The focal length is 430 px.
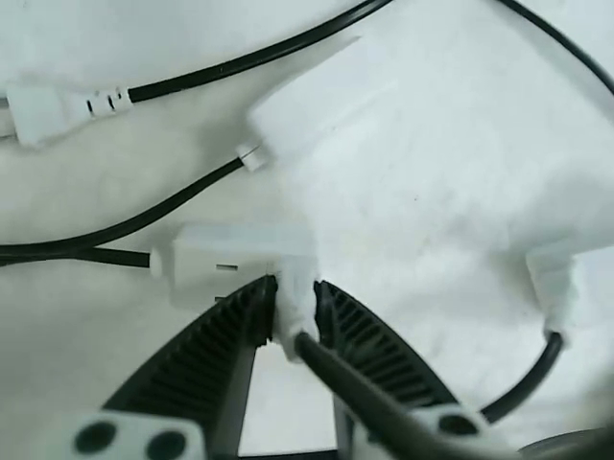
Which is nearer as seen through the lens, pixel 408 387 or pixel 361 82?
pixel 408 387

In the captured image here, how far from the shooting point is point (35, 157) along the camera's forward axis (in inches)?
6.05

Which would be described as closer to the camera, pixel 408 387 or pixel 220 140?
pixel 408 387

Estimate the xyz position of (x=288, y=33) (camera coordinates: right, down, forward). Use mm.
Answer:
(-5, -68, 157)

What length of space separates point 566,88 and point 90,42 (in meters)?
0.17

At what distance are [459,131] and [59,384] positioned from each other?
0.17 m

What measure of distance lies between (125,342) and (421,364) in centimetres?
11.0

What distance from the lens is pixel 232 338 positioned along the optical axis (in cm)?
10.4

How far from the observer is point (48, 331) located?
15.5 centimetres

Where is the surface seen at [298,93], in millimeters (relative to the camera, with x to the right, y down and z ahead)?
(-1, -44, 148)

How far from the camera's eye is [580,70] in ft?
0.54

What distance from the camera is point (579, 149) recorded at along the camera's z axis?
16.4cm

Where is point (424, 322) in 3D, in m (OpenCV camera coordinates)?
(0.046, 0.037, 0.163)

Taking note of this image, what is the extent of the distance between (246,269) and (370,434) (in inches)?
3.04

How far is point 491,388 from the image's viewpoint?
0.540 ft

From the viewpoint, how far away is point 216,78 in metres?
0.15

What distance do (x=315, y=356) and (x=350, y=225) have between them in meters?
0.08

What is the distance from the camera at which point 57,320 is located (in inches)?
6.12

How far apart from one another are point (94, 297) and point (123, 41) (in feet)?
0.30

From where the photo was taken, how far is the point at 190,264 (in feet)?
0.47
